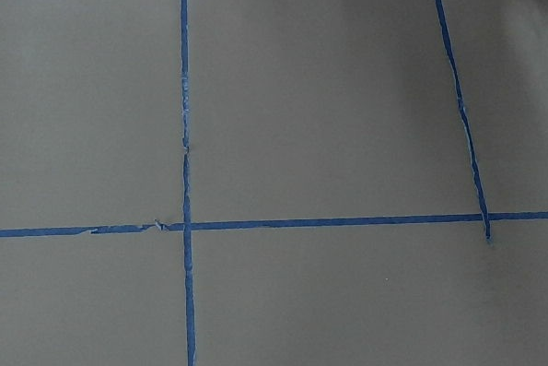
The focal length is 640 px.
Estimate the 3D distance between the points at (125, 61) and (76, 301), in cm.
35.2
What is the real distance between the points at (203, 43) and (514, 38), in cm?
48.0
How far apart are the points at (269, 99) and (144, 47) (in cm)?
20.2
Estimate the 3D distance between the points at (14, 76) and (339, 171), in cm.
48.4
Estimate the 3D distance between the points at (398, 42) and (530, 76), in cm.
20.4
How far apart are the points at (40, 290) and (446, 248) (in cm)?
52.4
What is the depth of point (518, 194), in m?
0.875
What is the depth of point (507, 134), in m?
0.916
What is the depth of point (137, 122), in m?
0.890
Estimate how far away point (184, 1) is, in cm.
97.5
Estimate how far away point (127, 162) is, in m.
0.869
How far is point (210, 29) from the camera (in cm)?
96.1
